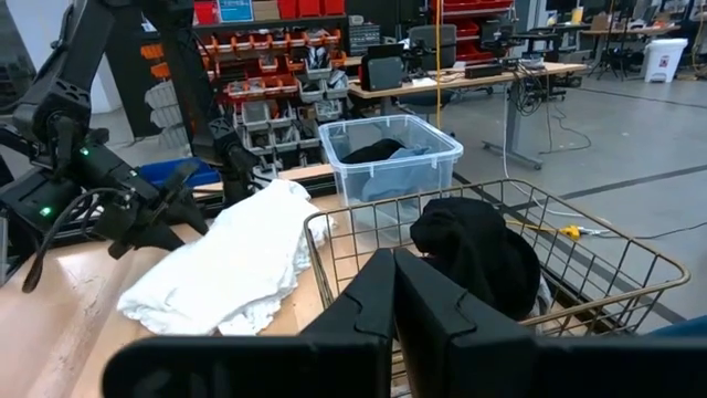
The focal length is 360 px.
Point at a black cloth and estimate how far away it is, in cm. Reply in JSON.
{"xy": [482, 254], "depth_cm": 31.3}
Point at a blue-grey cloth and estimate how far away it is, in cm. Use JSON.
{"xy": [396, 181], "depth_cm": 49.4}
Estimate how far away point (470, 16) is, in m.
4.670
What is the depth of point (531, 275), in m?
0.329
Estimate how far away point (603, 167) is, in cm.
281.1
